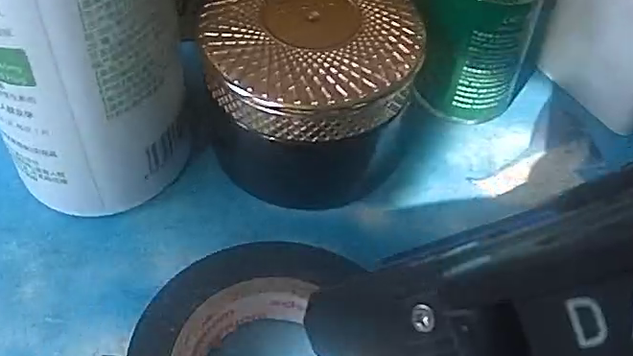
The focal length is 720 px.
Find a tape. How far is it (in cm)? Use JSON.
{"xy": [248, 283], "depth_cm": 15.7}
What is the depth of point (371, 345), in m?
0.12
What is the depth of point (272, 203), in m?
0.20
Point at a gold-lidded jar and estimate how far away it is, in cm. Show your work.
Position in the image: (313, 49)
Edges: (206, 83), (412, 83)
Apparent size = 412 - 206 = 206 px
Actual size ≈ 4.9 cm
Depth = focal length × actual size / apparent size = 720 × 4.9 / 206 = 17.1 cm
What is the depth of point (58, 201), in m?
0.19
